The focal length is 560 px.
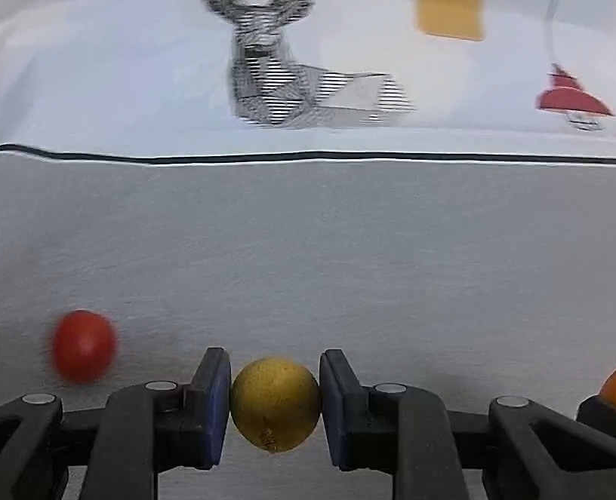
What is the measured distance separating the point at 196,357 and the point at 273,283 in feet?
0.188

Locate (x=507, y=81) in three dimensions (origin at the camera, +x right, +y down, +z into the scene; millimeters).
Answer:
(161, -132, 415)

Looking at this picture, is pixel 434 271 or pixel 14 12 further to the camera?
pixel 14 12

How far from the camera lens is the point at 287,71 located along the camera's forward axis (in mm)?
381

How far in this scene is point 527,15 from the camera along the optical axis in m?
0.432

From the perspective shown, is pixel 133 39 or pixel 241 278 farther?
pixel 133 39

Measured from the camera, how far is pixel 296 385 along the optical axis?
138mm

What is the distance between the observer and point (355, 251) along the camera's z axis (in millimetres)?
315

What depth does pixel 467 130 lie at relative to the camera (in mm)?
379

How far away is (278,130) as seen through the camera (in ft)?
1.150

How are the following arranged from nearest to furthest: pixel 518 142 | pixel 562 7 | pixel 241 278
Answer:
pixel 241 278, pixel 518 142, pixel 562 7

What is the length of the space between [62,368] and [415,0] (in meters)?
0.368

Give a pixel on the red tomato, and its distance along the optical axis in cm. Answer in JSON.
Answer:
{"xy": [84, 346], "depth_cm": 23.4}

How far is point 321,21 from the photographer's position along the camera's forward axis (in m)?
0.399

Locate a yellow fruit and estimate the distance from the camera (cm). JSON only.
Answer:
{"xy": [275, 414], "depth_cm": 13.5}

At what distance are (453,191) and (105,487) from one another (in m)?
0.314

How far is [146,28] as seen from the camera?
36.9 centimetres

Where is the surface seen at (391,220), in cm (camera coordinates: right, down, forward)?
(4.9, -1.7, 33.0)

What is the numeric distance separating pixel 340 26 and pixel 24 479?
0.395 metres

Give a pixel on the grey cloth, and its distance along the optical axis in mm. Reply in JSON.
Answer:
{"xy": [368, 266], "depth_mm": 311}
